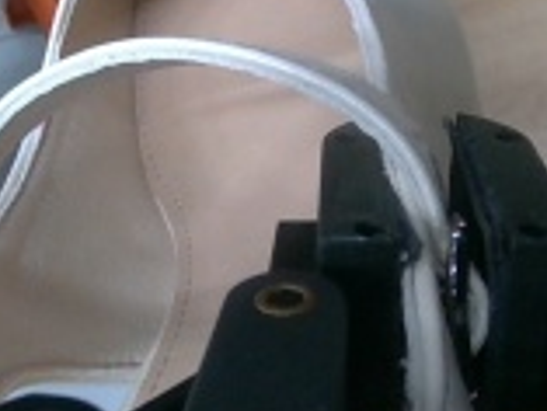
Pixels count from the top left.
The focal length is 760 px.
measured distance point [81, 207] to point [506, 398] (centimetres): 11.0
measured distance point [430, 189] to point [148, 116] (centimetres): 9.6
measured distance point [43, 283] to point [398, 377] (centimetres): 9.5
